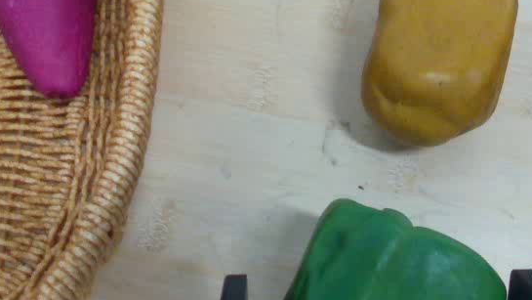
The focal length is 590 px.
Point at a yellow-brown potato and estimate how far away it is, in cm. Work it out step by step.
Position in the image: (435, 67)
Edges: (365, 66), (506, 66)
Size in pixels = 506 − 365 = 141 px
Real size ≈ 5.3 cm
Depth = focal length × real size ÷ size in pixels = 590 × 5.3 ÷ 141 = 22.2 cm
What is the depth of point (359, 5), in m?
0.28
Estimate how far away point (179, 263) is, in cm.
24.2
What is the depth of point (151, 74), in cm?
21.0
